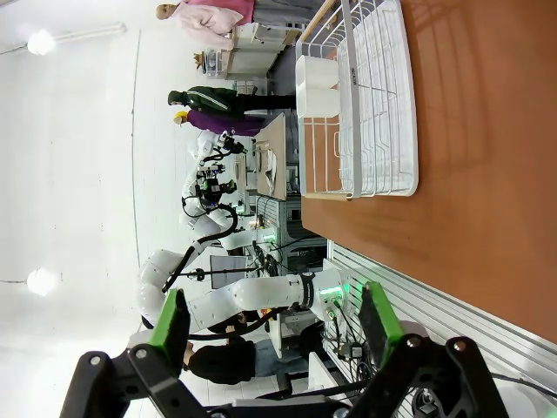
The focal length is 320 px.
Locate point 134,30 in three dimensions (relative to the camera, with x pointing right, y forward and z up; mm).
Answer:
(-2905, 5110, 3726)

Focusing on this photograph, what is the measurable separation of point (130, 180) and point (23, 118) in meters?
2.731

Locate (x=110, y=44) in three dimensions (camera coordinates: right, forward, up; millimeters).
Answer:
(-3331, 4983, 3398)

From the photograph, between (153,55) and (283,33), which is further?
(153,55)

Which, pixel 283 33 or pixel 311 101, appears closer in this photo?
pixel 311 101

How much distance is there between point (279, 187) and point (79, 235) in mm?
4517

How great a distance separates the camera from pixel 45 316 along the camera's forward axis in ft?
15.200

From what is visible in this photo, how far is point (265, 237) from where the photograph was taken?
221.1cm

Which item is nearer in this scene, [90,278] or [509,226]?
[509,226]

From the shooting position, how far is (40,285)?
4.623 metres

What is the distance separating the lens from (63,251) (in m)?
4.798

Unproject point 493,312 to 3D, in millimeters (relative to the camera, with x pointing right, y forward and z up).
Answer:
(315, 374, -141)

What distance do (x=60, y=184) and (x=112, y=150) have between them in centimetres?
119.4

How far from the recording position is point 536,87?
28.0cm

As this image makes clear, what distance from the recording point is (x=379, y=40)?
0.616 metres

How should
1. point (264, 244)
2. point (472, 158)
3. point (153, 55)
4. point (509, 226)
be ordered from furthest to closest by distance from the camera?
point (153, 55)
point (264, 244)
point (472, 158)
point (509, 226)

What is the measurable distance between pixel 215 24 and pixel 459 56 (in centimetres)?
278.2

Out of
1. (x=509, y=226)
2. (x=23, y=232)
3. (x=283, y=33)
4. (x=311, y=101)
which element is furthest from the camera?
(x=23, y=232)

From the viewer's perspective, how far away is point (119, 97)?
16.806ft

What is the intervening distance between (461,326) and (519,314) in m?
0.242

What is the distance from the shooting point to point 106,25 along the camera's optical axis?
188.66 inches

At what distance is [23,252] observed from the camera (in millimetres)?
4513

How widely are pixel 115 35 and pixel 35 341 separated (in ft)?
19.887
